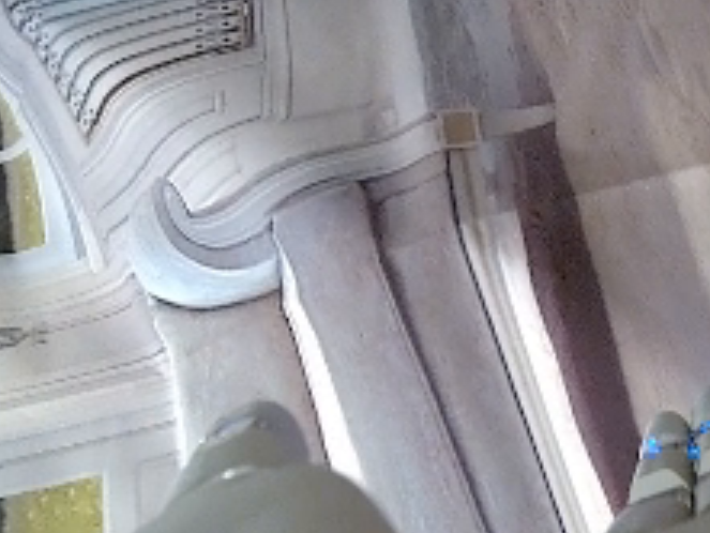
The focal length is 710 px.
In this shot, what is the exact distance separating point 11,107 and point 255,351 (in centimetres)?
32.9

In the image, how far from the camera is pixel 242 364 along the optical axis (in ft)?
1.837

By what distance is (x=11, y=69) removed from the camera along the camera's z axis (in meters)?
0.693

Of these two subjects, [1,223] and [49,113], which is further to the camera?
[1,223]

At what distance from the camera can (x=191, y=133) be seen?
0.526 m

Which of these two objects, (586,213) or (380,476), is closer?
(586,213)

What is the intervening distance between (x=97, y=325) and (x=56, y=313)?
0.127 ft

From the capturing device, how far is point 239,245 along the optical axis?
52.6 cm

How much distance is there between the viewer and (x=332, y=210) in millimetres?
457

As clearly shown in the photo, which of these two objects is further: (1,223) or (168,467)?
(1,223)

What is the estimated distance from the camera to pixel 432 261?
416 mm

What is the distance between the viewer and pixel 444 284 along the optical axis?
1.351ft

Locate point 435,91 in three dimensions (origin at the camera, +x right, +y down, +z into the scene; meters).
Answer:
(0.053, -0.100, 0.464)

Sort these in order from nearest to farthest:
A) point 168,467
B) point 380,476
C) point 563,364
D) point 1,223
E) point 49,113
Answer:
point 563,364
point 380,476
point 168,467
point 49,113
point 1,223

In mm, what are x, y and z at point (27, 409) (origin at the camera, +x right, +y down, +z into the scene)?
(-235, 106, 667)

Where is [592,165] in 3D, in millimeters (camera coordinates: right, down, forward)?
(138, -56, 408)

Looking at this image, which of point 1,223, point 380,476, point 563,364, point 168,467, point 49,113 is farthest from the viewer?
point 1,223

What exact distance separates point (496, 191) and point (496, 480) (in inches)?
6.08

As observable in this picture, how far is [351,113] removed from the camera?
0.481 metres

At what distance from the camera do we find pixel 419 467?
431 mm

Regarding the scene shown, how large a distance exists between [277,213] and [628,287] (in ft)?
0.725

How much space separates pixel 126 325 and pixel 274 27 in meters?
0.263

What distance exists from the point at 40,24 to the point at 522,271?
40.4 cm
